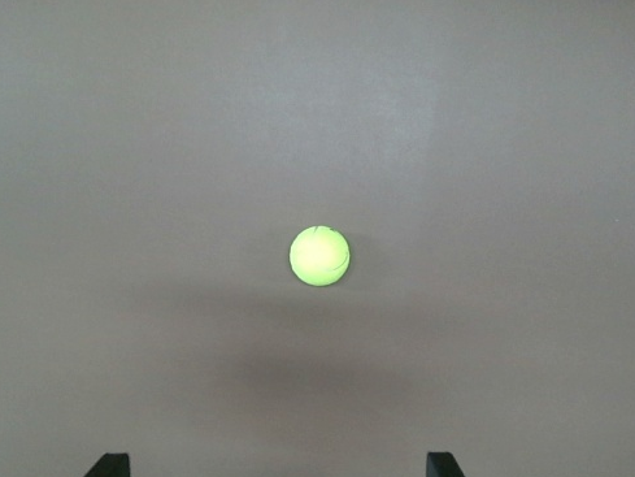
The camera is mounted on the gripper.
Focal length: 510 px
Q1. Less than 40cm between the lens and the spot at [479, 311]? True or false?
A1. false

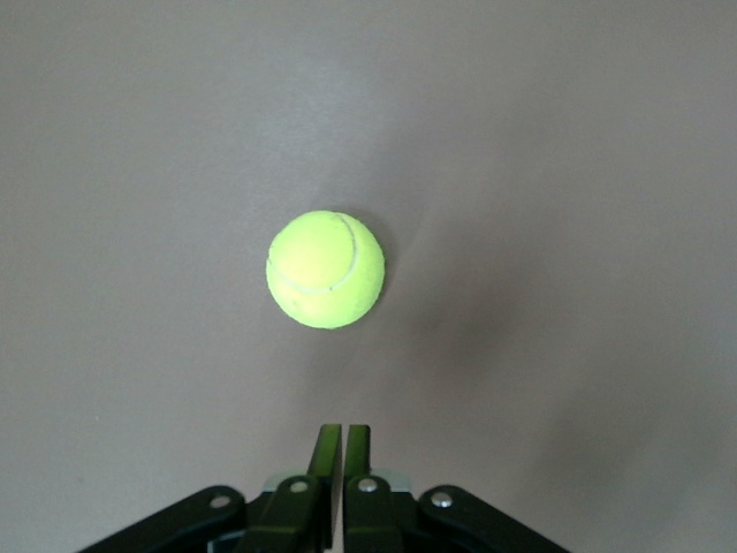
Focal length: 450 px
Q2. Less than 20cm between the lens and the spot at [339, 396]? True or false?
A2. false

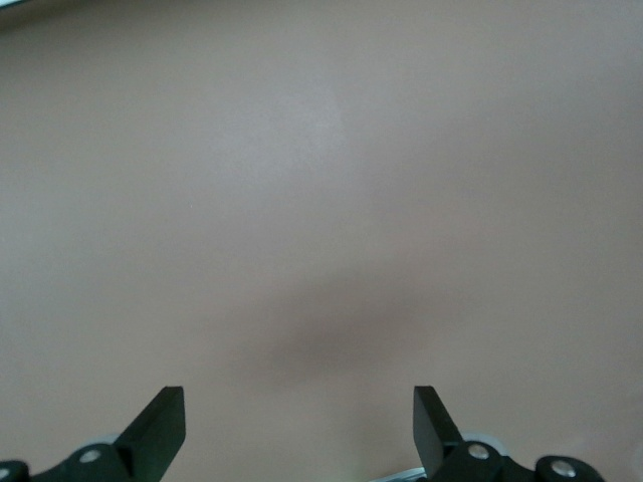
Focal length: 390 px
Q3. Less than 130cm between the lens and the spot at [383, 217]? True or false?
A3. true

